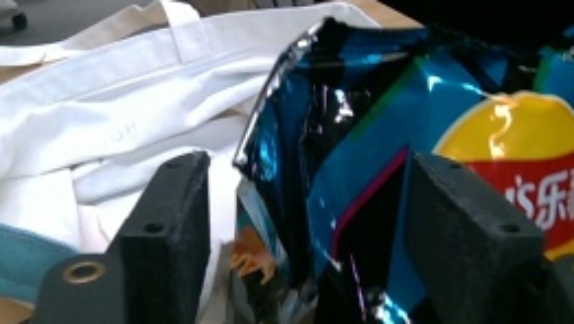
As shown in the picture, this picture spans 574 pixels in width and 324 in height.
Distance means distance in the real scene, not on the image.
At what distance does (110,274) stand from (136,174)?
0.915 ft

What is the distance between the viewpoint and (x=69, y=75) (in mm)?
330

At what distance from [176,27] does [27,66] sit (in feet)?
0.635

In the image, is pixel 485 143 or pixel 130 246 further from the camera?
pixel 485 143

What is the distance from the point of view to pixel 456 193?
86mm

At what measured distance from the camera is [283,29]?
36.3cm

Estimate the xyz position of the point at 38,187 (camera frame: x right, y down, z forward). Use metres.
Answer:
(-0.163, 0.017, 0.302)

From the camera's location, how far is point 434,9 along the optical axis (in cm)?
147.8

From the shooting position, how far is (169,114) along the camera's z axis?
1.164ft

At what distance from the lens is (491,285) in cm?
7.4

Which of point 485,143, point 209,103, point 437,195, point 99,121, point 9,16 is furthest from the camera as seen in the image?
point 9,16

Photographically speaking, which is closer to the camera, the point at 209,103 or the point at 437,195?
the point at 437,195

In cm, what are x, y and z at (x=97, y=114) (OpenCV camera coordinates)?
(-13.9, -3.4, 33.9)

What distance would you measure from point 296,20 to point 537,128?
10.45 inches

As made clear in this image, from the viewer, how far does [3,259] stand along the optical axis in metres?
0.170

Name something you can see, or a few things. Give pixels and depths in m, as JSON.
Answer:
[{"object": "white tote bag", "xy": [90, 130], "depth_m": 0.332}]

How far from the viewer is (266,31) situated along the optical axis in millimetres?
365

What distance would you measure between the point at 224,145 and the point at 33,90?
0.140m
